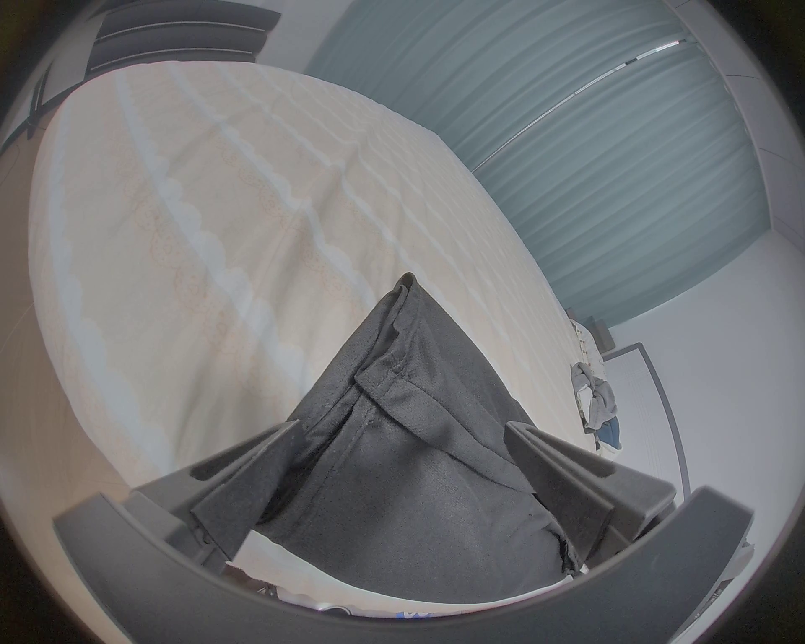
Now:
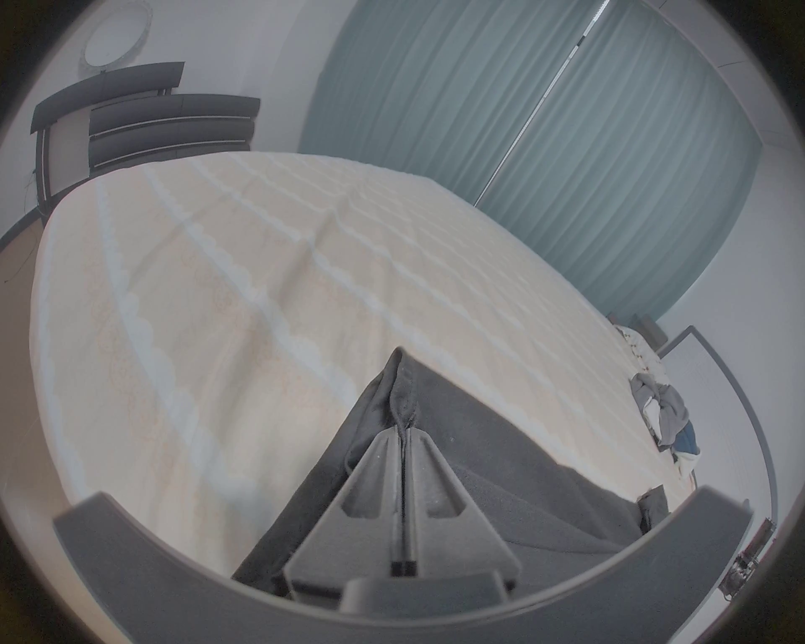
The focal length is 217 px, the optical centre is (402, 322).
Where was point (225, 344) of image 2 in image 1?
[274, 238]
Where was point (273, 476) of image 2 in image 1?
[315, 348]
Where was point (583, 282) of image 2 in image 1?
[553, 273]
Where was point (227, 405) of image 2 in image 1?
[279, 287]
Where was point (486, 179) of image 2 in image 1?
[491, 151]
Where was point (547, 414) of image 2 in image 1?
[502, 358]
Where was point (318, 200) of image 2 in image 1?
[340, 131]
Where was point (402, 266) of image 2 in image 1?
[410, 211]
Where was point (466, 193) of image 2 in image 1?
[467, 158]
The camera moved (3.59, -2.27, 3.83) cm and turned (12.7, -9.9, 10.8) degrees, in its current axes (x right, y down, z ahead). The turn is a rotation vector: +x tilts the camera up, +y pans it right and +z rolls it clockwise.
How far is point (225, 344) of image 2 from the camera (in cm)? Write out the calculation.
Match in image 1: (274, 238)
Lens distortion: too large to triangulate
Depth ≈ 10.2 cm
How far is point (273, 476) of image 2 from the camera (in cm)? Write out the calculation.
Match in image 1: (315, 348)
Lens distortion: too large to triangulate
Depth ≈ 7.7 cm
